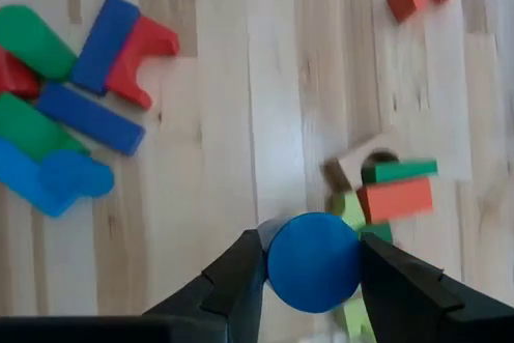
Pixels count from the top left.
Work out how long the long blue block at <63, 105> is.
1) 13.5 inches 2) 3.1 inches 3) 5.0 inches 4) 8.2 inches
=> 2) 3.1 inches
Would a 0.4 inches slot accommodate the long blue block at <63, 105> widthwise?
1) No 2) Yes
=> 1) No
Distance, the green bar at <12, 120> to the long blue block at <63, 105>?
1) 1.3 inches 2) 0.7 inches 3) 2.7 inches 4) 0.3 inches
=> 1) 1.3 inches
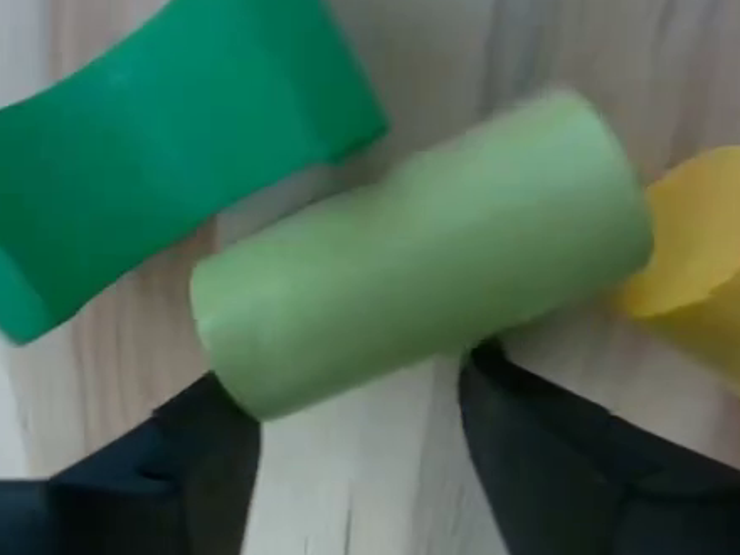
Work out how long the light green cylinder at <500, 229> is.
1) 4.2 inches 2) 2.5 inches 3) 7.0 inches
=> 2) 2.5 inches
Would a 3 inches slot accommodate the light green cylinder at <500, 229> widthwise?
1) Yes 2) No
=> 1) Yes
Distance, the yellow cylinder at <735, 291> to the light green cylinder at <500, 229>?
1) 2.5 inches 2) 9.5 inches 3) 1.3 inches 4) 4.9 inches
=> 3) 1.3 inches
